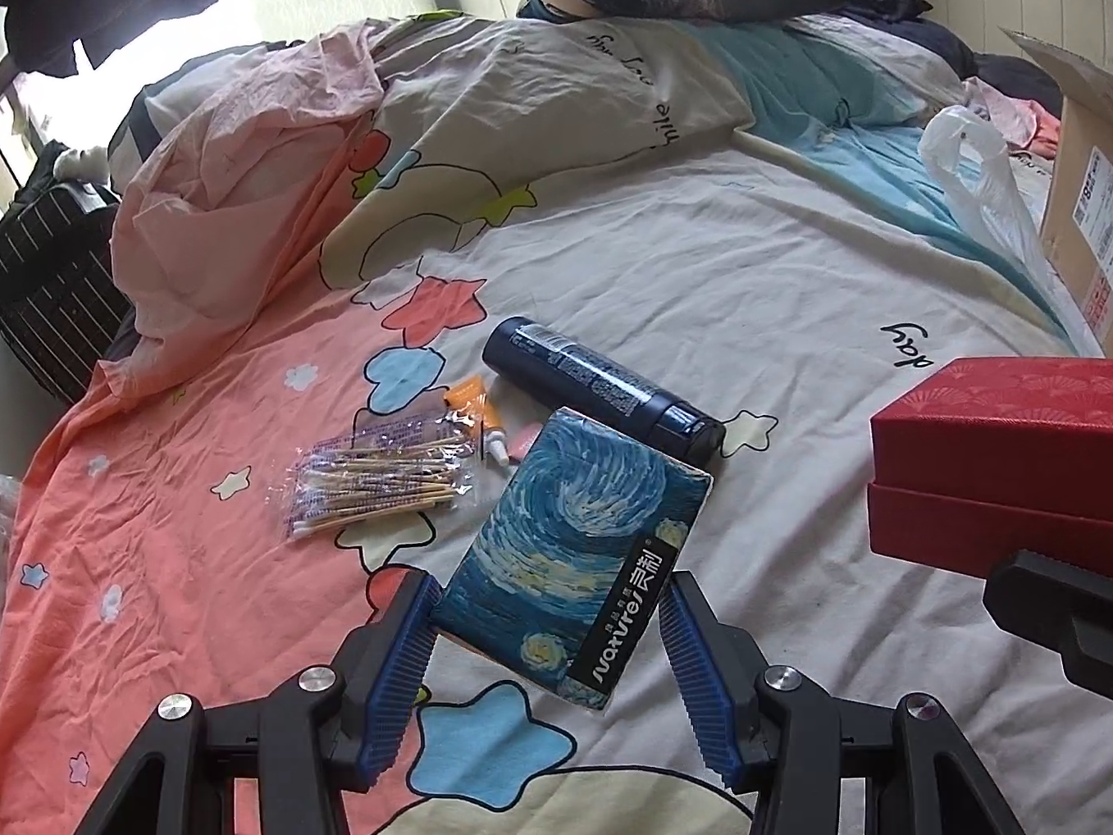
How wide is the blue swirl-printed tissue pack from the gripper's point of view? 4.3 centimeters
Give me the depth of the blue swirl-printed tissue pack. 11.2 centimeters
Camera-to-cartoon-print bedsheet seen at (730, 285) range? 29.4 centimeters
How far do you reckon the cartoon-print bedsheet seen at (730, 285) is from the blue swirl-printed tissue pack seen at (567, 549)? 24.9 centimeters
